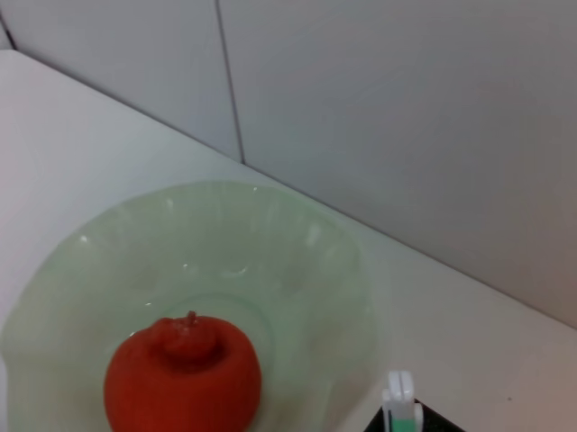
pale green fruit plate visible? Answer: Yes.
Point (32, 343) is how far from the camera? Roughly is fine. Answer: 13 inches.
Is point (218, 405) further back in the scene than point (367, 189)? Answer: No.
